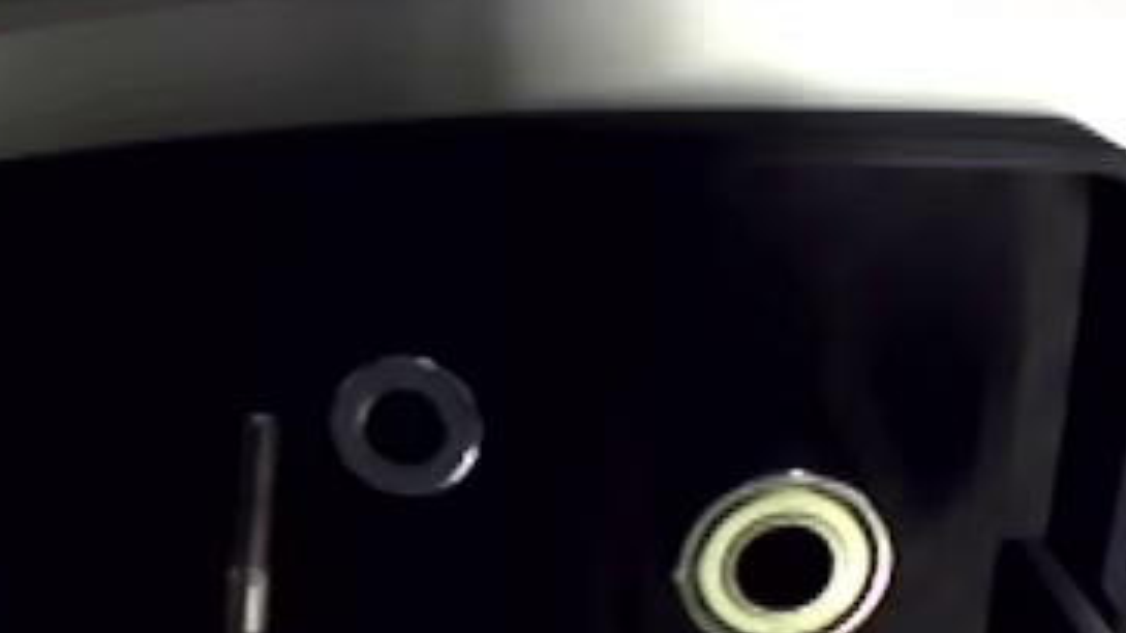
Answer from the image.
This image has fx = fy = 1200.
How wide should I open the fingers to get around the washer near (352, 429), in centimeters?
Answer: I'd put it at 2.4 cm.
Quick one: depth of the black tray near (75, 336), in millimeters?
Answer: 176 mm, roughly.
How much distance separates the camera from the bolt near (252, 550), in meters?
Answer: Roughly 0.185 m from the viewpoint.
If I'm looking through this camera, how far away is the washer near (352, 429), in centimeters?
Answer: 18.3 cm from the camera.
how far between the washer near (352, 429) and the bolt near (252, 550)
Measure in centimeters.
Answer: Straight line: 2.6 cm.
